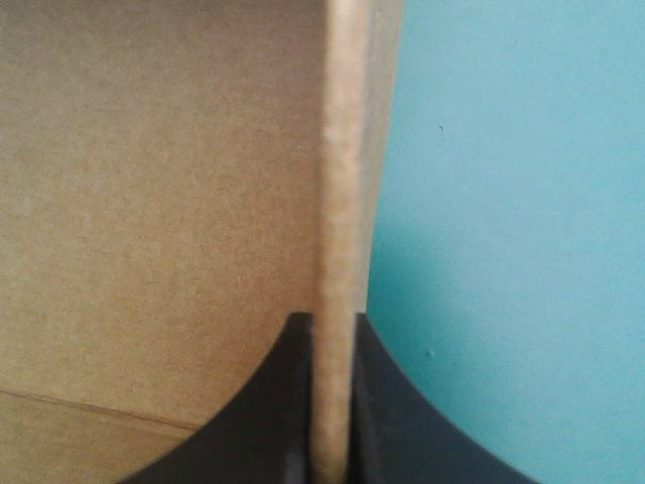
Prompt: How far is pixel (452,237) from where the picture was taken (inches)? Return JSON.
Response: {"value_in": 14.5}

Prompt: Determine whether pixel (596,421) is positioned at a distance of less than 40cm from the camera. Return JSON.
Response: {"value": true}

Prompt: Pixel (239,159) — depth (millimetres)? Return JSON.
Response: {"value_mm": 169}

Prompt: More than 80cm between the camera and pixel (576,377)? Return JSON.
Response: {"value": false}

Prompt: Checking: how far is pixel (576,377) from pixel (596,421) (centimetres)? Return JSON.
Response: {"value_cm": 2.8}

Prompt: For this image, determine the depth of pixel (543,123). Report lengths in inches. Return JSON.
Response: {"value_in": 14.5}

